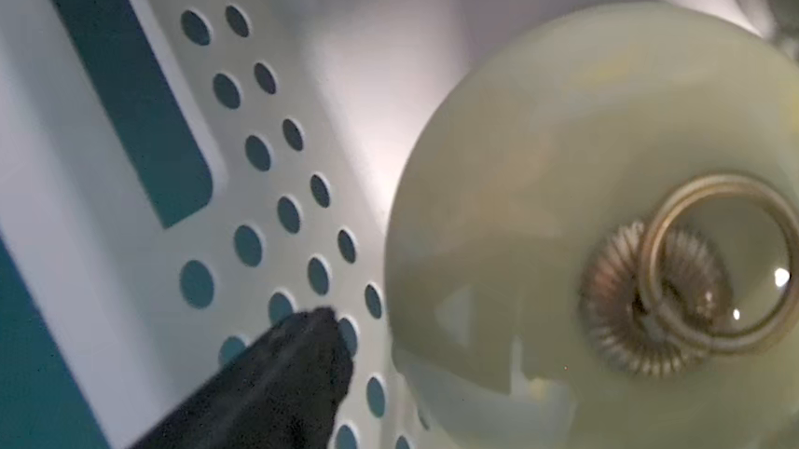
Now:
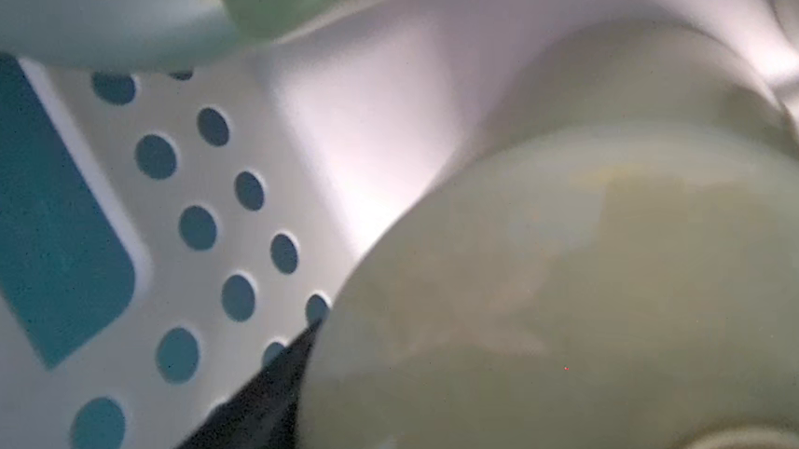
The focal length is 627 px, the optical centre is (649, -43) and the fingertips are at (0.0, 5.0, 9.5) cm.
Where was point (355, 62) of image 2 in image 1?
[380, 38]
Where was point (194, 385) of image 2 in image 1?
[260, 271]
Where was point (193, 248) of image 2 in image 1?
[255, 167]
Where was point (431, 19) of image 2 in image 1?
[448, 1]
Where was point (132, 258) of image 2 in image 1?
[210, 166]
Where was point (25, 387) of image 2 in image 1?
[149, 238]
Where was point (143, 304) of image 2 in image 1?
[221, 200]
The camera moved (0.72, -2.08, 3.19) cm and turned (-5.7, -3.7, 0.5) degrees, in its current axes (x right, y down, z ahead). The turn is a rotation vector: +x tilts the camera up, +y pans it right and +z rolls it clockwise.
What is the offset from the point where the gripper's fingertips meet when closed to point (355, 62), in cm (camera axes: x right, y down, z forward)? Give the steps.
In image 1: (380, 38)
Lens distortion: small
Without the rotation = (380, 38) rotated by (5.7, 3.7, -0.5) degrees = (429, -24)
Shift in y = -24 − 62 = -86 px
Pixels from centre = -24 − (-43) = 19 px
Depth = (focal length × move down − pixels from centre × move ahead) ÷ shift = (627 × (-2.08) − 19 × 3.19) ÷ (-86) = (-1304.16 − 60.61) ÷ (-86) = -1364.77 ÷ (-86) = 15.9 cm
Right of the camera = (x − centre x) × depth ÷ focal length = (355 − 649) × 15.9 ÷ 627 = -7.5 cm
Down from the camera = (y − centre y) × depth ÷ focal length = (62 − (-43)) × 15.9 ÷ 627 = 2.7 cm
Offset = (right, down, depth) − fingertips = (-7.5, 2.7, 15.9) − (0.0, 5.0, 9.5) = (-7.5, -2.3, 6.4) cm
Is that point where the fingertips would close? no
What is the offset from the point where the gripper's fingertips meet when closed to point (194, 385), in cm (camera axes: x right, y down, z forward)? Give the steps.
In image 1: (260, 271)
Lens distortion: small
Without the rotation = (260, 271) rotated by (5.7, 3.7, -0.5) degrees = (331, 190)
Shift in y = 190 − 385 = -195 px
Pixels from centre = 190 − (-43) = 233 px
Depth = (focal length × move down − pixels from centre × move ahead) ÷ shift = (627 × (-2.08) − 233 × 3.19) ÷ (-195) = (-1304.16 − 743.27) ÷ (-195) = -2047.43 ÷ (-195) = 10.5 cm
Right of the camera ≈ -7.6 cm
Down from the camera ≈ 6.7 cm
Offset = (right, down, depth) − fingertips = (-7.6, 6.7, 10.5) − (0.0, 5.0, 9.5) = (-7.6, 1.7, 1.0) cm
Is that point where the fingertips would close? no
